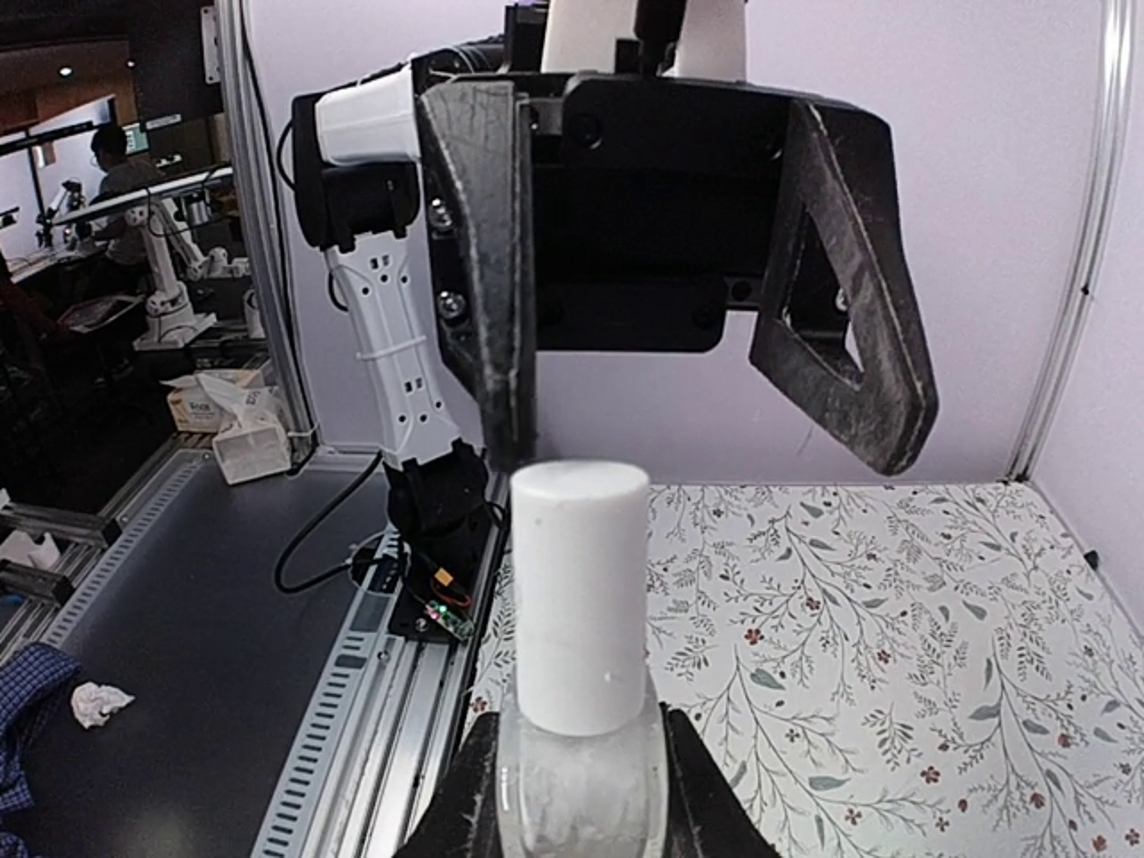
A grasp on the white cylindrical cap at 578,510 requires a jaw opening of about 14 millimeters.
The tissue box at 197,412 has a depth from the camera of 819 millimeters.
